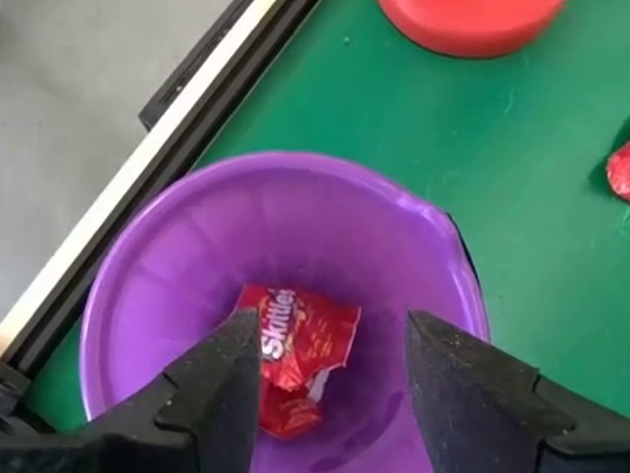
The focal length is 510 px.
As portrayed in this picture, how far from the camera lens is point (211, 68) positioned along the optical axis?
1.225ft

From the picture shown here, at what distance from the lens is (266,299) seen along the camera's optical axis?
305 millimetres

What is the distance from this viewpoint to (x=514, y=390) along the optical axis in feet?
0.233

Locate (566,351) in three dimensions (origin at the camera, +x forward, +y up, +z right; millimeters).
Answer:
(343, -76, 165)

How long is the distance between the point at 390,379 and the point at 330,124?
18.5 centimetres

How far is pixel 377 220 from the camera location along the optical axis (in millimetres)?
239

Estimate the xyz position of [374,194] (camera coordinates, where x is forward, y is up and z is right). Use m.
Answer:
(0.224, 0.018, 0.026)

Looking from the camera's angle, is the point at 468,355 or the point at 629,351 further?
the point at 629,351

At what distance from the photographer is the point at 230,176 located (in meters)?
0.226

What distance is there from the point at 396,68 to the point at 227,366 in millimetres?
351

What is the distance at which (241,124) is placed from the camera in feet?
1.222

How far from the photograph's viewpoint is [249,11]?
15.17 inches

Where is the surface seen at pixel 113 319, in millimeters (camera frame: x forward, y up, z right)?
(216, -36, -87)

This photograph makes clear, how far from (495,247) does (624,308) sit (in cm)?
9.3

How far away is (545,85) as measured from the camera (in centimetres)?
38.5

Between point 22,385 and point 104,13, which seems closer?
point 22,385

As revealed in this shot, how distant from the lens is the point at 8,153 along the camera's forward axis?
1238mm

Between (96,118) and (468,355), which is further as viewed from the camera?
(96,118)

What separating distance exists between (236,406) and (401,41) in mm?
368

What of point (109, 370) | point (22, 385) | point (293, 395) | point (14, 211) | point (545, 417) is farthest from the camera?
point (14, 211)

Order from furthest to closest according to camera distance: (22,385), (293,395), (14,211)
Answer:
1. (14,211)
2. (22,385)
3. (293,395)

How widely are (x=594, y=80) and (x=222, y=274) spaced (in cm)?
30.8

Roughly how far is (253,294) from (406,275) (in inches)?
3.85
